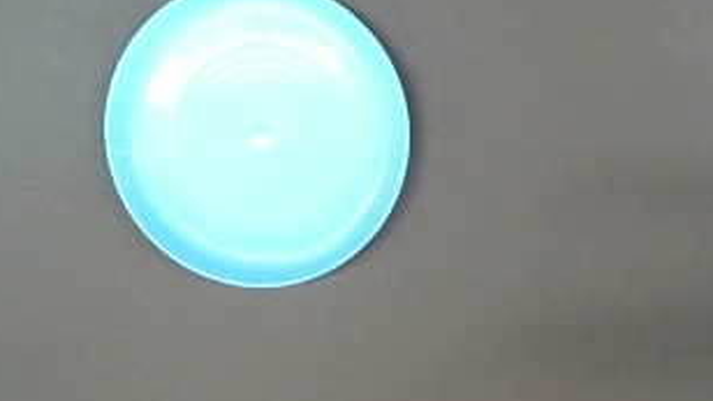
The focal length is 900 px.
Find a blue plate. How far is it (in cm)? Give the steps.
Position in the image: (255, 112)
Endpoints: (105, 132), (408, 132)
Size in pixels = 408 - 105 = 303 px
Actual size ≈ 18.5 cm
Distance from the camera = focal length * actual size / size in pixels = 900 * 18.5 / 303 = 55.0 cm
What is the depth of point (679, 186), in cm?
56.0
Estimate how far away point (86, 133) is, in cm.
56.2
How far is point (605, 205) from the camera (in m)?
0.563
